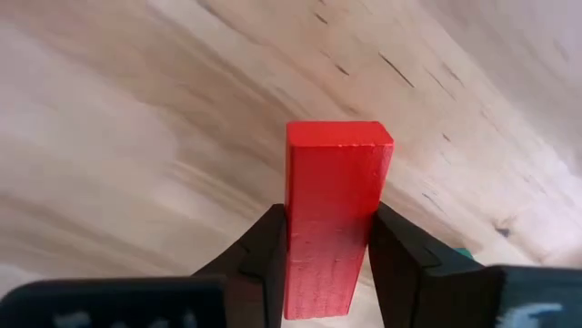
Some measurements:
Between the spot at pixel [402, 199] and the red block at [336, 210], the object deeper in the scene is the spot at pixel [402, 199].
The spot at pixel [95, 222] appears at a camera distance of 151 millimetres.
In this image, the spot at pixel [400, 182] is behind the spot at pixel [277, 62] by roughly 34 millimetres.
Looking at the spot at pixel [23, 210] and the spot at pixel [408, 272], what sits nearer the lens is the spot at pixel [408, 272].
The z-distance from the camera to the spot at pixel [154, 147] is 130 millimetres.
